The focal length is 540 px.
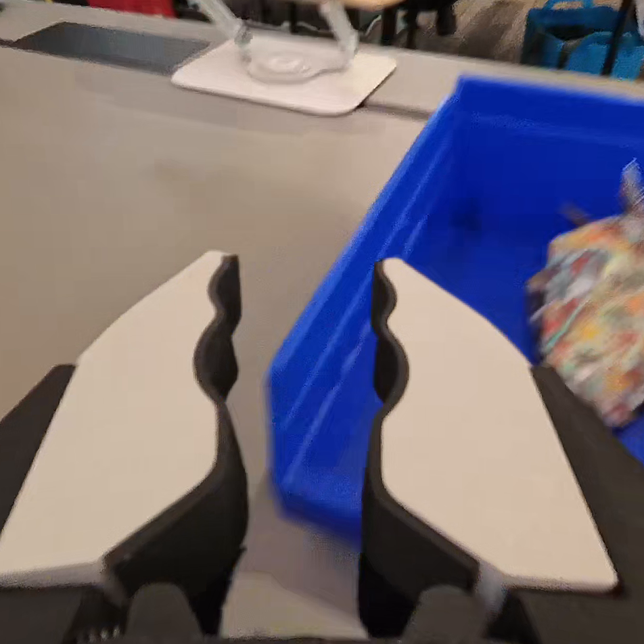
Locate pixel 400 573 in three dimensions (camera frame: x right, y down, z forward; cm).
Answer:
(1.0, 3.4, 7.4)

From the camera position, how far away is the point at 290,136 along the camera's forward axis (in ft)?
1.699

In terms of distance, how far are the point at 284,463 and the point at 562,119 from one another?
28.9cm

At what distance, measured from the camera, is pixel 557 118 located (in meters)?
0.353

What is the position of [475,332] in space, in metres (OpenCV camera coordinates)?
(0.028, 0.002, 0.101)

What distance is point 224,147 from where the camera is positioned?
50.6cm

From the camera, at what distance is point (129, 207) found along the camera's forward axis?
435 millimetres

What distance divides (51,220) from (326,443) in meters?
0.309

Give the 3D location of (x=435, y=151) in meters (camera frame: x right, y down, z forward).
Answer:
(0.068, -0.103, 0.328)

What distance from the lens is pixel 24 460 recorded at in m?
0.074

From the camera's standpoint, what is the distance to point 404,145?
503mm

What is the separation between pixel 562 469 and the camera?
76 mm

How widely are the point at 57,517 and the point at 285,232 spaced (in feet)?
1.169

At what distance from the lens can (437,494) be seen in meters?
0.072

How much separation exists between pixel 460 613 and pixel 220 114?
0.565 m

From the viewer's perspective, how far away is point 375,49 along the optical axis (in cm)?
68.4
